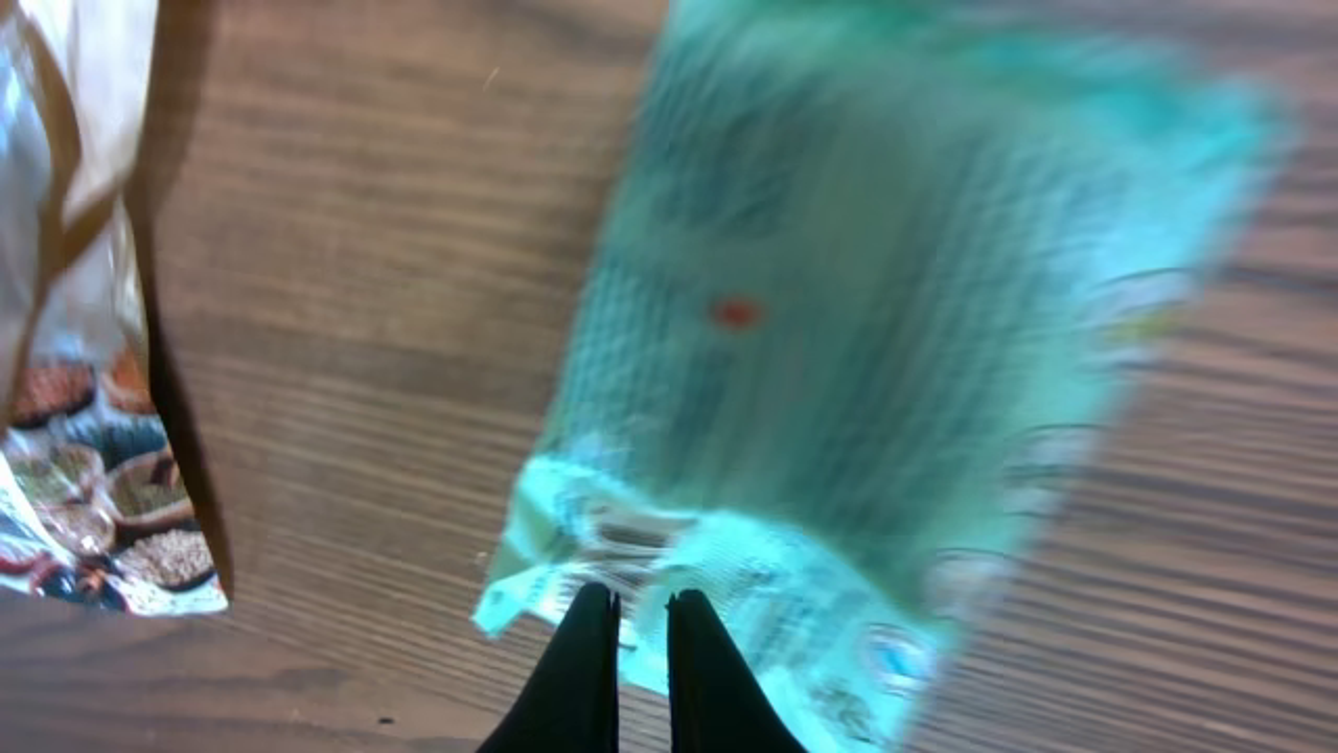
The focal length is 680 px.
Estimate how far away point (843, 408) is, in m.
0.113
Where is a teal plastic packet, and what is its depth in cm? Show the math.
Position in the image: (879, 314)
Opposite edges: (589, 270), (1098, 435)
Size in the image = √((1098 - 589)² + (435 - 270)²) = 535 px
True size ≈ 8.9 cm
Distance from the camera = focal length · true size / size in the image = 680 · 8.9 / 535 = 11.3 cm
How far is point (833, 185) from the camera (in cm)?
10.5
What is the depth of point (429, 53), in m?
0.119
